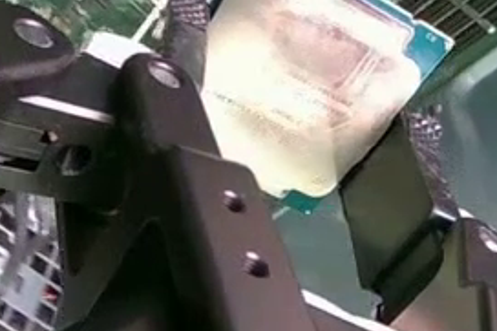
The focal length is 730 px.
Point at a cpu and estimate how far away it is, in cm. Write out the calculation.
Pixel: (309, 74)
Endpoints: (206, 24), (384, 130)
Size in pixels = √((384 - 206)² + (130 - 24)²) = 207 px
Real size ≈ 4.2 cm
Depth = focal length · real size / size in pixels = 730 · 4.2 / 207 = 14.8 cm
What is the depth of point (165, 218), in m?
0.085
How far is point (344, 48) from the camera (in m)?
0.137
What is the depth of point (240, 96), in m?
0.144
